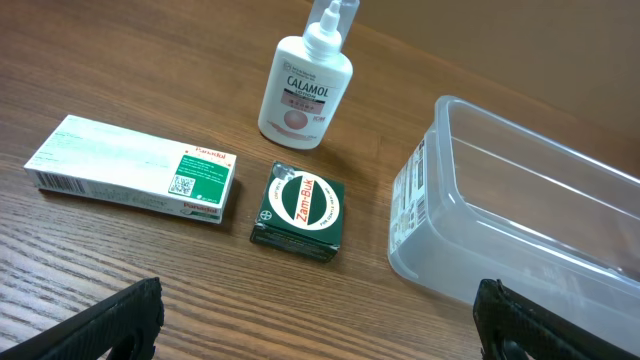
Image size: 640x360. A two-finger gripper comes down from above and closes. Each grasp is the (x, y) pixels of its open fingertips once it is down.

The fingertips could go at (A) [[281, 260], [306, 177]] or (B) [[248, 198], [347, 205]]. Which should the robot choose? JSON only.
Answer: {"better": "A", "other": "blocked"}

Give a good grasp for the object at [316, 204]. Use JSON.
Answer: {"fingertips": [[254, 187], [345, 221]]}

